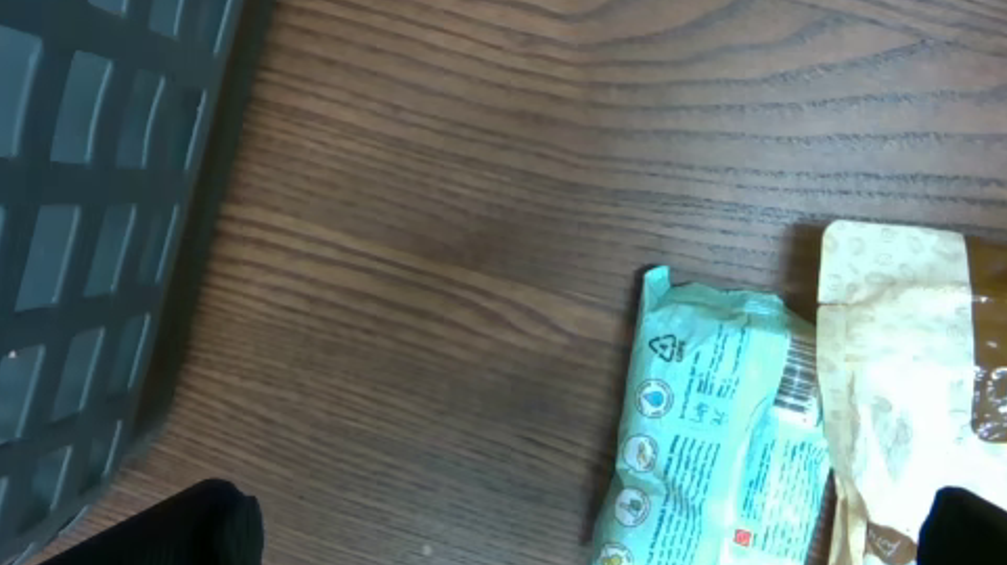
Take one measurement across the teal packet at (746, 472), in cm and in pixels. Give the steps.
Real size ~ 6.9 cm
Endpoints: (620, 448), (821, 487)
Size in the image = sqrt((821 - 620)**2 + (487 - 448)**2) = 205 px
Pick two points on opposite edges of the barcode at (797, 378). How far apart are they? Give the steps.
Real size ~ 2.5 cm
Endpoints: (797, 335), (797, 411)
Size in the image = 411 - 335 = 76 px
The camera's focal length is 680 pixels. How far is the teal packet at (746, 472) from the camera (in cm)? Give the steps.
Distance from the camera = focal length * real size / size in the image = 680 * 6.9 / 205 = 22.9 cm
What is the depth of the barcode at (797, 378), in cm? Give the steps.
Distance from the camera = focal length * real size / size in the image = 680 * 2.5 / 76 = 22.4 cm
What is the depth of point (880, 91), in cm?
23.7
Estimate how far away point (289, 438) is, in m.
0.263
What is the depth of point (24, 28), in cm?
13.2
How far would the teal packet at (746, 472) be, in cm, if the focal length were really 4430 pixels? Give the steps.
Distance from the camera = focal length * real size / size in the image = 4430 * 6.9 / 205 = 149.1 cm
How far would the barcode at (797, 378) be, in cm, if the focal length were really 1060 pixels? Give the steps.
Distance from the camera = focal length * real size / size in the image = 1060 * 2.5 / 76 = 34.9 cm
